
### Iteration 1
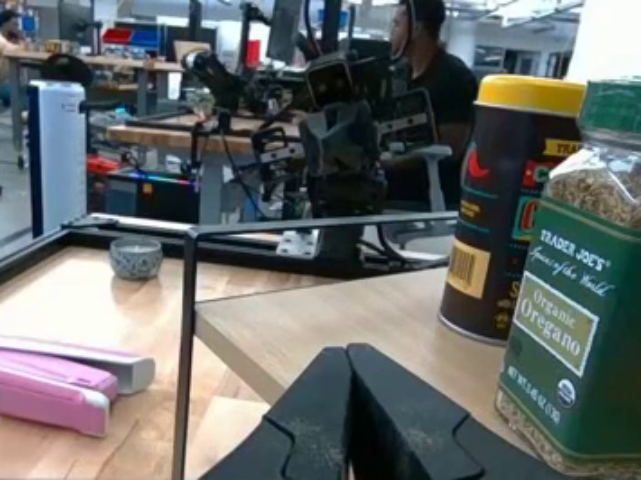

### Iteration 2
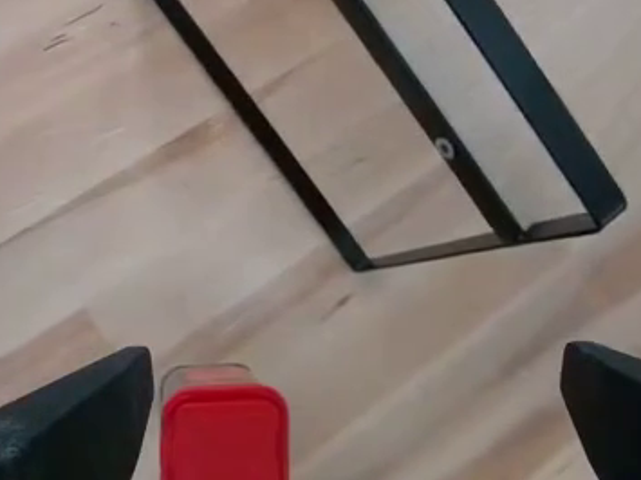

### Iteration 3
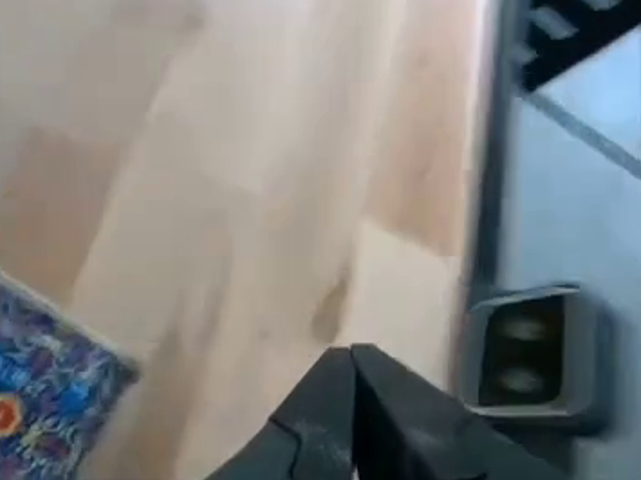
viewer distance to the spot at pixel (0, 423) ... 0.100 m.
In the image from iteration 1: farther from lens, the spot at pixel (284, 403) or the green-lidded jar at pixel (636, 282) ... The green-lidded jar at pixel (636, 282).
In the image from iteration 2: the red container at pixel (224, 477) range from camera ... 0.209 m.
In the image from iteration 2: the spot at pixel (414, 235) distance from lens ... 0.328 m.
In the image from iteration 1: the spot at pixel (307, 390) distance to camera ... 0.082 m.
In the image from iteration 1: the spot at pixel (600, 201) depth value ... 0.161 m.
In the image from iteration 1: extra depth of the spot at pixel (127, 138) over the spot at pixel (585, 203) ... 2.295 m.
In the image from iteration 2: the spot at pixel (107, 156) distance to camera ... 0.289 m.
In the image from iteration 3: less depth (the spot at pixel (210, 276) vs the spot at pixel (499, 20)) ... The spot at pixel (210, 276).
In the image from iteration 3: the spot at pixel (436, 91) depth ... 0.271 m.
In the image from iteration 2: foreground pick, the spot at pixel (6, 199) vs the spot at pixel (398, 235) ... The spot at pixel (6, 199).
